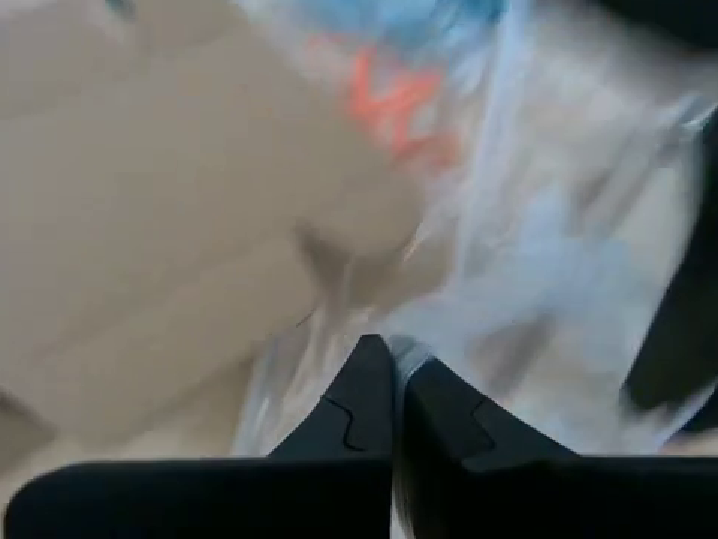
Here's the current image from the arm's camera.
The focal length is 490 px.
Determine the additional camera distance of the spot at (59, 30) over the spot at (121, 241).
~3.9 cm

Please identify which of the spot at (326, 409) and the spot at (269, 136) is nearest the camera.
The spot at (326, 409)

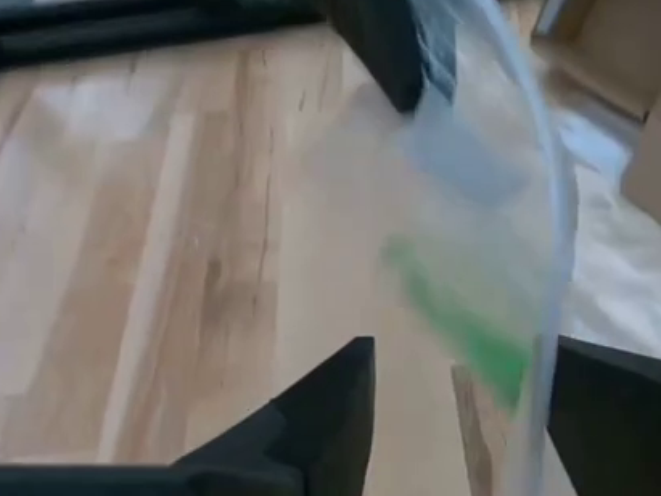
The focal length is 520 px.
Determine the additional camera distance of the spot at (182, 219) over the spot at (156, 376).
~6.5 cm

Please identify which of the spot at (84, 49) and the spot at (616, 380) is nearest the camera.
The spot at (616, 380)

